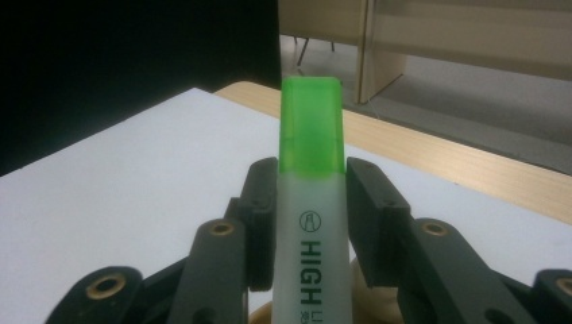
1. How broad is the bright green cap at pixel [310, 118]?
About 0.019 m
2. Along the viewing direction, how far away is the green highlighter at pixel [312, 290]?
About 0.074 m
3. how far between the bright green cap at pixel [310, 118] and the green highlighter at pixel [312, 290]
About 0.051 m
4. Please report the distance between the lens and the bright green cap at pixel [310, 118].
About 0.094 m
